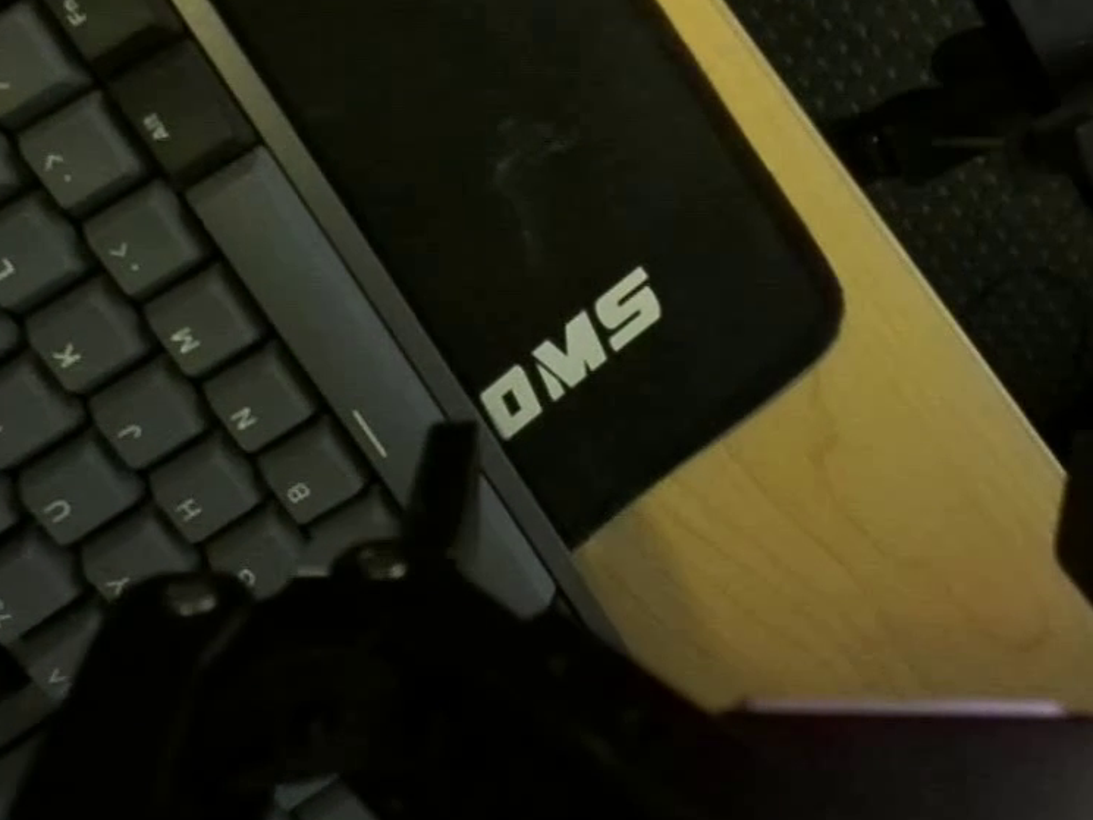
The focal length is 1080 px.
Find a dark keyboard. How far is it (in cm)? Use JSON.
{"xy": [9, 320], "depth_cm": 20.1}
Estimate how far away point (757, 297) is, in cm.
25.8
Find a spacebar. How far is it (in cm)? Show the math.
Location: (300, 299)
Edge pixels: (291, 350), (367, 298)
Apparent size = sqrt((367 - 291)^2 + (350 - 298)^2) = 92 px
Physical size: about 1.8 cm
Depth = focal length * physical size / apparent size = 1080 * 1.8 / 92 = 21.1 cm
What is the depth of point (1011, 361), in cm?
115.8
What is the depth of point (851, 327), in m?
0.269
